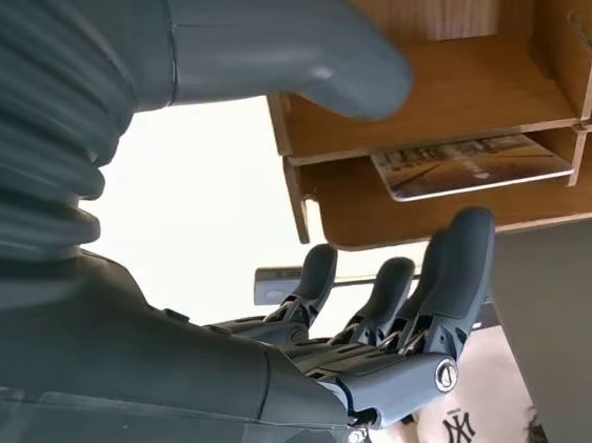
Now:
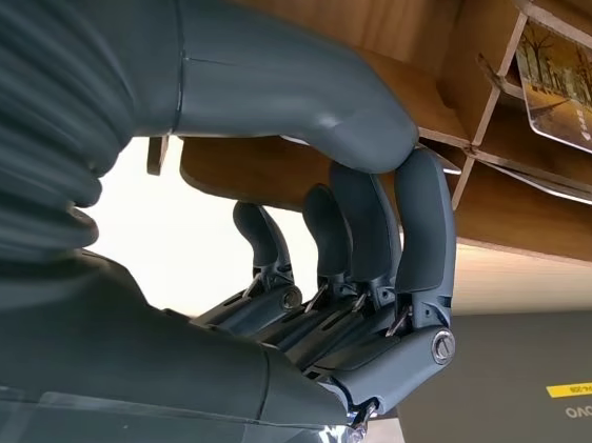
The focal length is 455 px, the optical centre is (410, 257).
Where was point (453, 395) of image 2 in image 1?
[559, 311]
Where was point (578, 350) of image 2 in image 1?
out of view
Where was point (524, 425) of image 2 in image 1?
out of view
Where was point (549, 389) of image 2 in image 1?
out of view
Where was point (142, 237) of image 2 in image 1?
[239, 207]
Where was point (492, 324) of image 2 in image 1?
out of view
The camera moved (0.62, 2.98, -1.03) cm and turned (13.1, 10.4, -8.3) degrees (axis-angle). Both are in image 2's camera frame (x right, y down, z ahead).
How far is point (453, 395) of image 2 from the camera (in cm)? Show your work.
Match in image 1: (559, 311)
Lens distortion: small
Without the rotation = (559, 311) rotated by (-13.1, -10.4, 8.3) degrees = (461, 433)
Shift in y = 433 - 395 = 38 px
Pixels from centre = 433 - 257 = 176 px
Depth = (focal length * move down - pixels from centre * move ahead) / shift = (455 * 2.98 - 176 * (-1.03)) / 38 = (1355.9 - (-181.28)) / 38 = 1537.18 / 38 = 40.5 cm
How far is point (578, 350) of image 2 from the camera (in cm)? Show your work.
Match in image 1: out of view, so can't triangulate
Depth: about 48.1 cm
